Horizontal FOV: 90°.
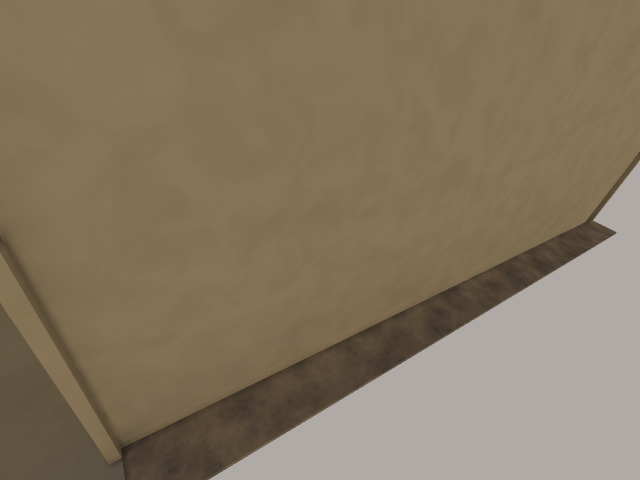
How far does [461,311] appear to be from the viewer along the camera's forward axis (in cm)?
405.8

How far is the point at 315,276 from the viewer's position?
249.0 centimetres

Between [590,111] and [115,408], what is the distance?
206.44 inches

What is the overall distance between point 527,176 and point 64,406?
4978mm

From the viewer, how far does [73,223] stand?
1.326m

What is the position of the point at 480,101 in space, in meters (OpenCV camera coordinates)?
(1.184, -1.021, 2.352)

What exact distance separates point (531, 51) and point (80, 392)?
368.4cm

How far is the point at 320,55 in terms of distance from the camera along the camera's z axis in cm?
148.8

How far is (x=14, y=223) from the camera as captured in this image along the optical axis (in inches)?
47.77

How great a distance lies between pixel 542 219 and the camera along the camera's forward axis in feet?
16.064

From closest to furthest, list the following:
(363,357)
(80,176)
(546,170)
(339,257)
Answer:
(80,176) < (339,257) < (363,357) < (546,170)

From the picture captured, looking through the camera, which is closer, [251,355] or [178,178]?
[178,178]

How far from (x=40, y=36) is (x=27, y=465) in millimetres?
2796

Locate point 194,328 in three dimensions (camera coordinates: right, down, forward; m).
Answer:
(-0.821, 0.579, 2.085)

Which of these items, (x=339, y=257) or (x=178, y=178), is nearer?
(x=178, y=178)

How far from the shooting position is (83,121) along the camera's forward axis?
1149mm

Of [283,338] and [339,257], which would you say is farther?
[283,338]

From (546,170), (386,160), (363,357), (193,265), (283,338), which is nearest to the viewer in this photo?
(193,265)

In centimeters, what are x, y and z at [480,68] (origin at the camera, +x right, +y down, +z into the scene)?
(107.9, -115.3, 214.4)

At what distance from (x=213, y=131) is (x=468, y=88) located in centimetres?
177.5

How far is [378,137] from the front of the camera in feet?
6.550

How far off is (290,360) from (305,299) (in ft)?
2.744

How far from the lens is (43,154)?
3.745 ft
